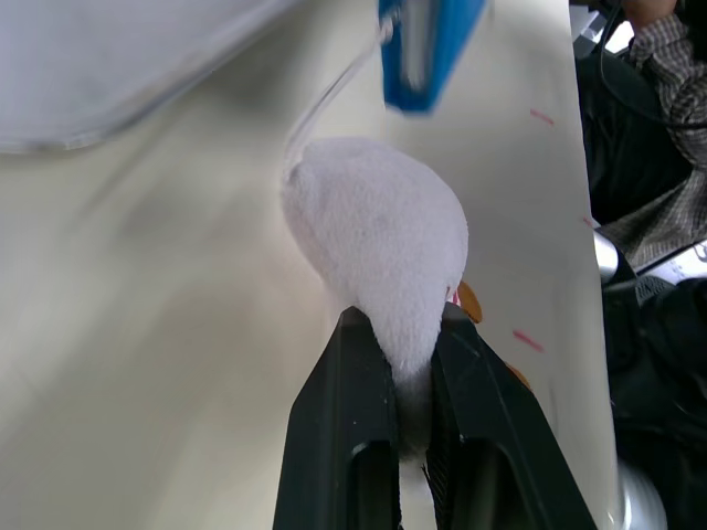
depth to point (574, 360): 7.8in.
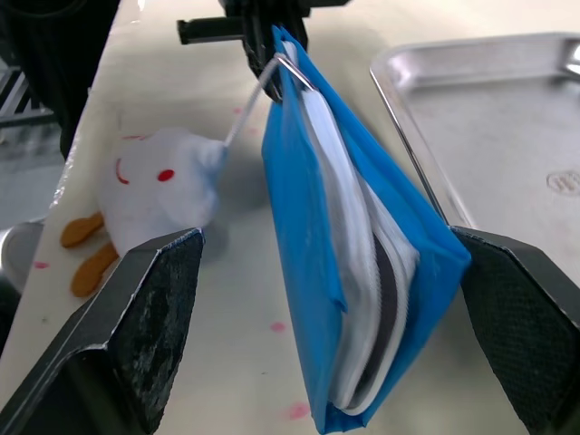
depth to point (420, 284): 3.0in.
